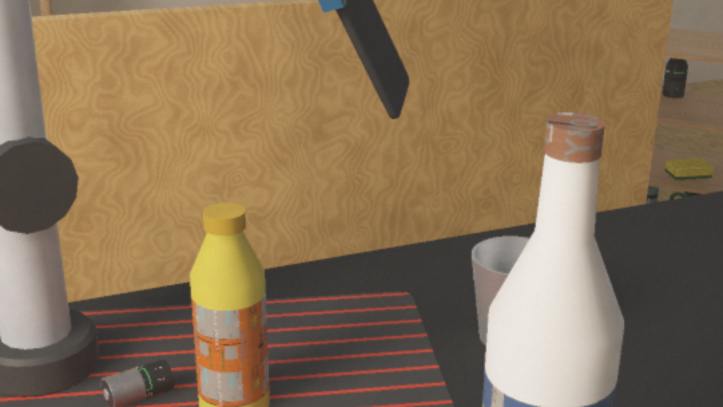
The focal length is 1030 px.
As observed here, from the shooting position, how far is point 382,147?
4.237 feet

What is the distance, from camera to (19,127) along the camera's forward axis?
76.3cm

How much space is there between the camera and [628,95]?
140.5 centimetres

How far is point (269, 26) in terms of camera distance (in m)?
1.178

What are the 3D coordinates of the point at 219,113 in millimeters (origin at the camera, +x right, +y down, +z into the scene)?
(-161, -103, 1195)

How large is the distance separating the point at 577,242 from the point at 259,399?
0.349m

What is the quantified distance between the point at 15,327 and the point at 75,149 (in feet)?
1.192

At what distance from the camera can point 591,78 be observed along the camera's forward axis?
4.498 ft

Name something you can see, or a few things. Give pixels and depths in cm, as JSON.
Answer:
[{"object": "bottle", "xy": [549, 379], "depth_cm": 54.8}, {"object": "battery", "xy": [136, 384], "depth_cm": 80.9}, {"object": "phone", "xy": [372, 38], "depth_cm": 93.9}]

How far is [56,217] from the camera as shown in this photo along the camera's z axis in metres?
0.791

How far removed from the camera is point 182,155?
119.7 centimetres

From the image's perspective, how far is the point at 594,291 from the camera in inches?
21.41

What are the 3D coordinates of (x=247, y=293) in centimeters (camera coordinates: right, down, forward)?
(-8.2, 6.6, 75.7)
